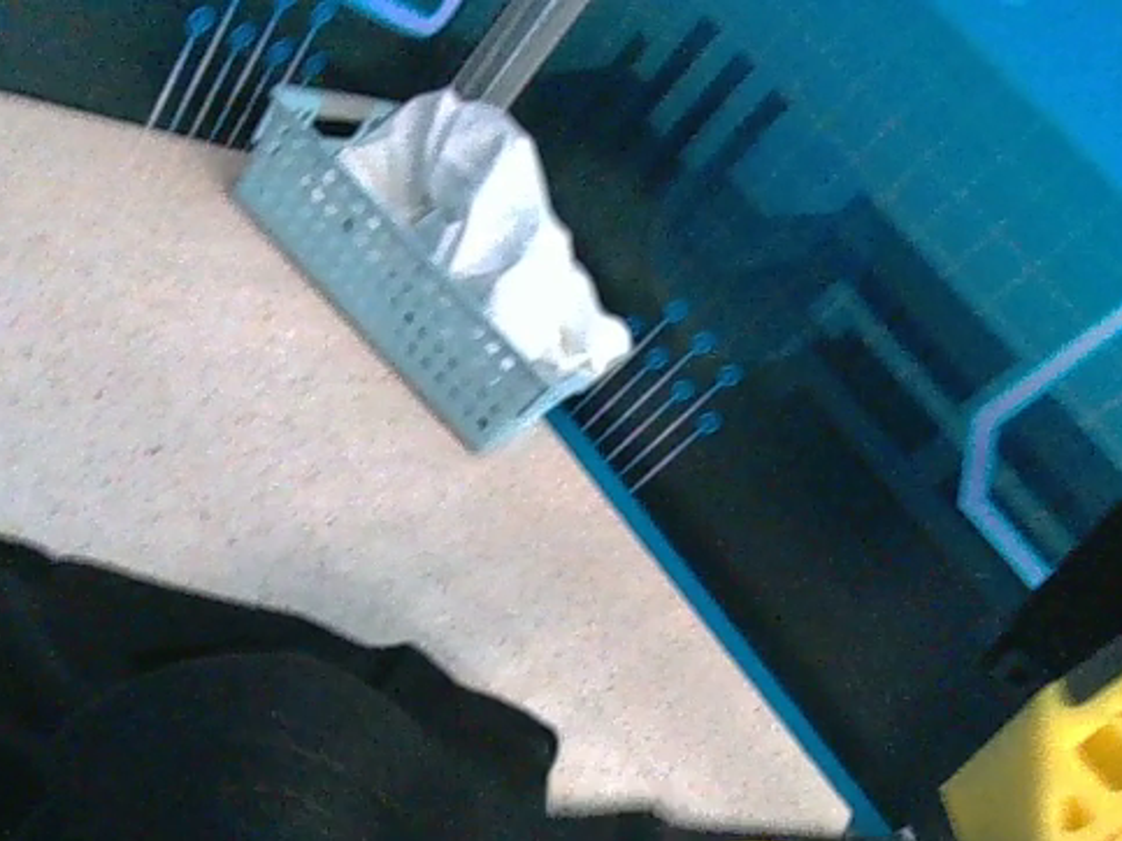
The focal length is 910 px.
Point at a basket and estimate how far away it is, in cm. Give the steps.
Location: (365, 261)
Opposite edges: (274, 94), (517, 435)
Apparent size = √((517 − 274)² + (435 − 94)²) = 419 px
Actual size ≈ 28.6 cm
Depth = focal length × actual size ÷ apparent size = 910 × 28.6 ÷ 419 = 62.1 cm
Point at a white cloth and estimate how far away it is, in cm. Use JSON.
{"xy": [451, 168], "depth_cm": 70.8}
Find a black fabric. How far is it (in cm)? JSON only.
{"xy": [3, 730], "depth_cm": 25.6}
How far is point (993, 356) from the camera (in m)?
0.653
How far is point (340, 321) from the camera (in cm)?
65.4
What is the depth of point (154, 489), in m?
0.438
